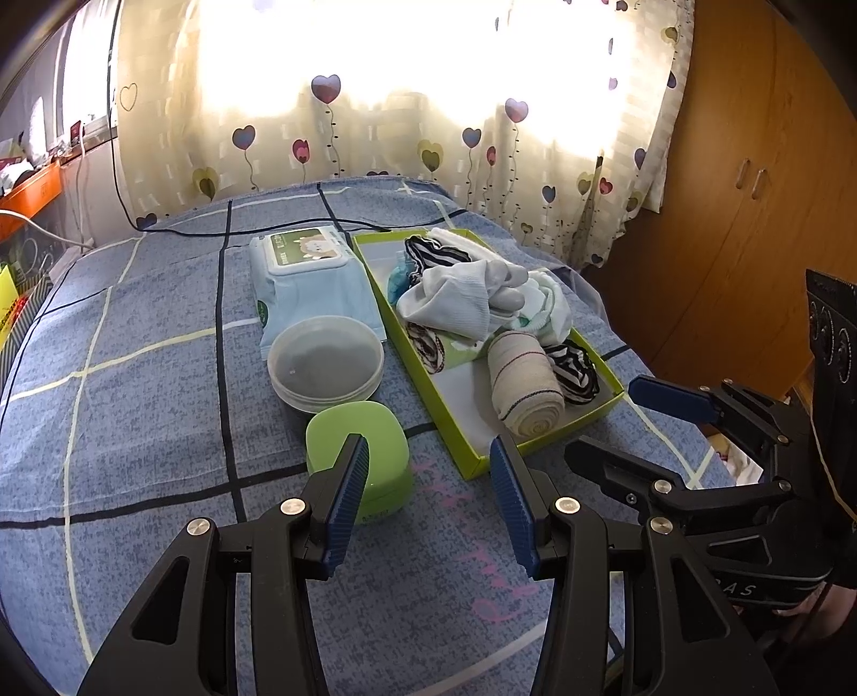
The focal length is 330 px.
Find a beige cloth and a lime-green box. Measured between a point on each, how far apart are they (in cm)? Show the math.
Beige cloth: pixel (528, 400), depth ~ 19.9 cm
Lime-green box: pixel (468, 460), depth ~ 19.3 cm
Difference in the image plane ~ 5.2 cm
Depth difference = 19.9 - 19.3 = 0.6 cm
Distance = sqrt(difference in the image plane**2 + depth difference**2) = sqrt(5.2**2 + 0.6**2) = 5.2 cm
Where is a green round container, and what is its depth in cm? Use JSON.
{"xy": [388, 489], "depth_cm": 14.4}
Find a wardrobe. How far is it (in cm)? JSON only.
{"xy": [703, 288], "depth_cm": 66.3}
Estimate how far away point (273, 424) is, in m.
0.210
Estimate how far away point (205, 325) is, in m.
0.263
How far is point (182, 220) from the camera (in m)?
0.405
